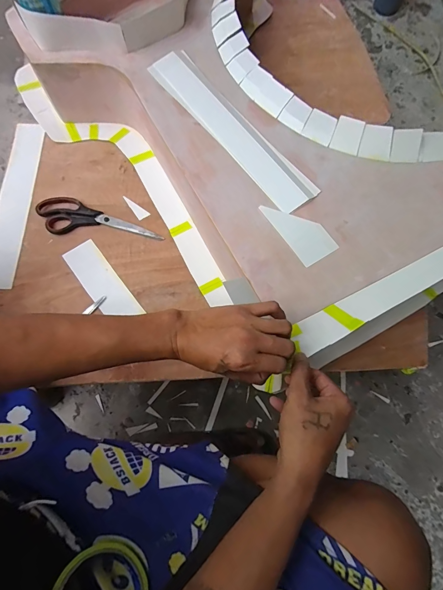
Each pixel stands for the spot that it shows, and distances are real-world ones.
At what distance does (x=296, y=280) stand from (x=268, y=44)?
2.172ft

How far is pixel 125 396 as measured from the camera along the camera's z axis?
72.8cm

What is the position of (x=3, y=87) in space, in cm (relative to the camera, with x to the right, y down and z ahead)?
(-68.6, -65.4, 98.2)

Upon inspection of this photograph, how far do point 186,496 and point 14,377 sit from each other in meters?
0.215

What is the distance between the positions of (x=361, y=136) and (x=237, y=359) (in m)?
0.411

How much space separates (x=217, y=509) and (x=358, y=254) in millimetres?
369

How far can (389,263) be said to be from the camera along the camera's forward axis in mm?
444

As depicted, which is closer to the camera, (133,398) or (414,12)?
(133,398)

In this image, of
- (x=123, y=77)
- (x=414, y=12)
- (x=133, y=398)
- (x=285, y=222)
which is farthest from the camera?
(x=414, y=12)

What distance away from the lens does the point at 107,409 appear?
28.28 inches

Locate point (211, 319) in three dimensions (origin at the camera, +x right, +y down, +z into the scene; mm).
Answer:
(-11, 27, 343)

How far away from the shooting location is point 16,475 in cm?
34.9

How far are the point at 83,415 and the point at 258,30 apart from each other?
3.305ft

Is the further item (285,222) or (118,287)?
(118,287)

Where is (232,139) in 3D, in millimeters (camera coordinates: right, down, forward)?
(17, -244, 489)

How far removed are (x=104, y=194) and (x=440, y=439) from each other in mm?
929

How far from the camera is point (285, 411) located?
0.308 meters

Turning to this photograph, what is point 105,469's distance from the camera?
1.203ft

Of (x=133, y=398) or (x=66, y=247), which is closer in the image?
(x=66, y=247)

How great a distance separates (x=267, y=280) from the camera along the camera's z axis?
43.0 cm

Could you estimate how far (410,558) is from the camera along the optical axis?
277mm

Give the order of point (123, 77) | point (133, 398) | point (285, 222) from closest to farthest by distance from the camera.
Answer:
point (285, 222)
point (123, 77)
point (133, 398)

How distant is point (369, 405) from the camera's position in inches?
29.34
